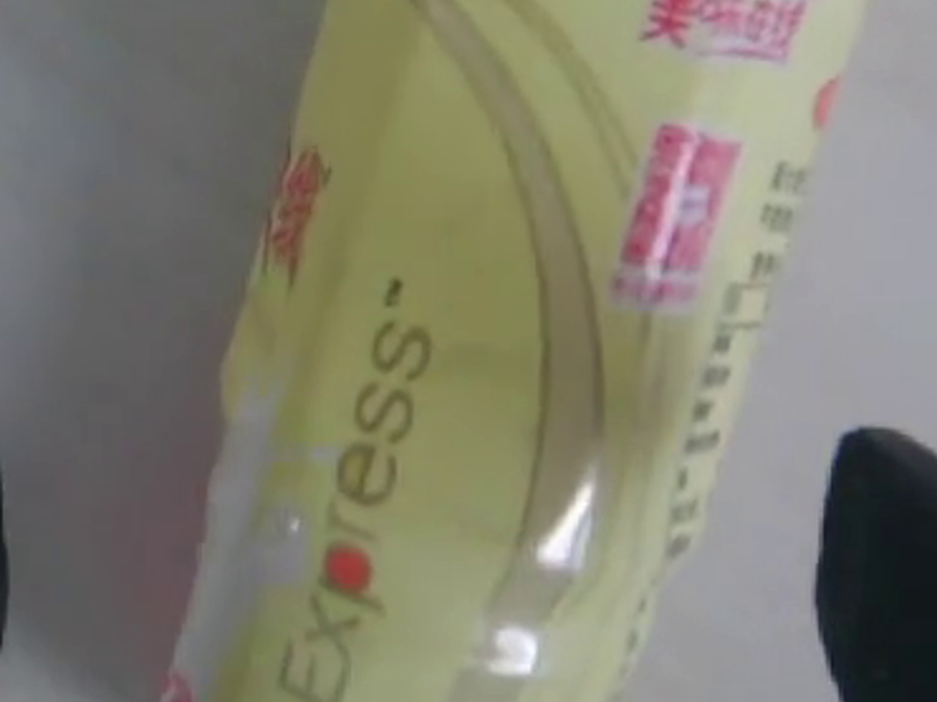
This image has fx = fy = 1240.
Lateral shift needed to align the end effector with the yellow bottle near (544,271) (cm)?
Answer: right 1.3 centimetres
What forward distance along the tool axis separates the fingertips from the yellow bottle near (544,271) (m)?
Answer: 0.019 metres
